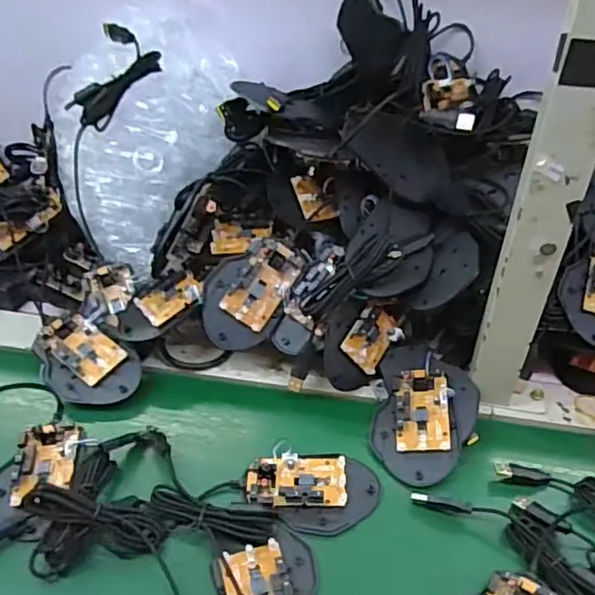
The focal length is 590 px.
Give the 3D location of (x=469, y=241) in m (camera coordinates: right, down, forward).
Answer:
(0.154, -0.048, 0.531)

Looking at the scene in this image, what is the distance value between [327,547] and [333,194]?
0.319 metres

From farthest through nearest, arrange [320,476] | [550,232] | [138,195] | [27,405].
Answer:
[138,195], [27,405], [320,476], [550,232]

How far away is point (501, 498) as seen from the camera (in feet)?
1.475

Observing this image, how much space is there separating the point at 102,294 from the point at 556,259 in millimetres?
415

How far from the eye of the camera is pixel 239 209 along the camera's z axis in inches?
23.83

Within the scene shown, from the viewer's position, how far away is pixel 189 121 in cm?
60.9

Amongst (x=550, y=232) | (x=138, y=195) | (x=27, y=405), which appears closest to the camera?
(x=550, y=232)

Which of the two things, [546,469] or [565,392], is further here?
[565,392]

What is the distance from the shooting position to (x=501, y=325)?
1.523ft

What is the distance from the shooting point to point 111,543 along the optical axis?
41.8cm

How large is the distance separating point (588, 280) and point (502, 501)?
8.41 inches

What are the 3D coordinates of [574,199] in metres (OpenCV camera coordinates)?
(0.182, -0.062, 0.389)

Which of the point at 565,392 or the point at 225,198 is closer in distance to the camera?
the point at 565,392

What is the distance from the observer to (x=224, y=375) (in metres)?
0.562

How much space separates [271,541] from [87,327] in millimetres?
274

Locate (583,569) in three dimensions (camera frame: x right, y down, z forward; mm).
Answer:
(201, 190, 378)

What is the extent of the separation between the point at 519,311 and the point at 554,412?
0.128m

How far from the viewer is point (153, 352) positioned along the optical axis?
0.573 m

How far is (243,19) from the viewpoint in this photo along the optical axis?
0.672 m

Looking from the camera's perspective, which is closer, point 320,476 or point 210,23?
point 320,476

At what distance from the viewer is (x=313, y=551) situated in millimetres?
418

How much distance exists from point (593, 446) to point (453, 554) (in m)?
0.172
